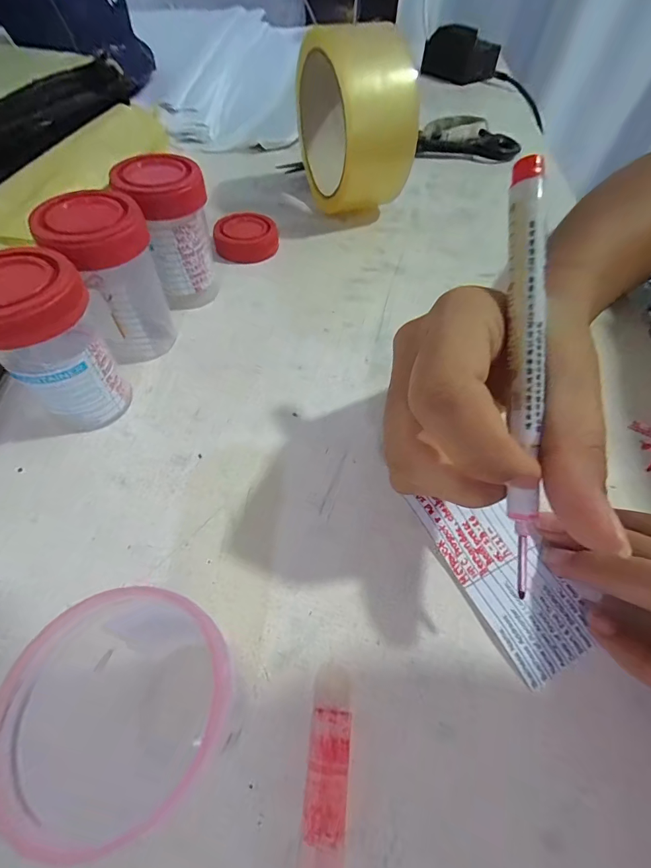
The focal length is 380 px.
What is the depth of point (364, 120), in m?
0.245
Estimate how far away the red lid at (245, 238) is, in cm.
26.4
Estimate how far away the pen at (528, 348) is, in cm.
11.3
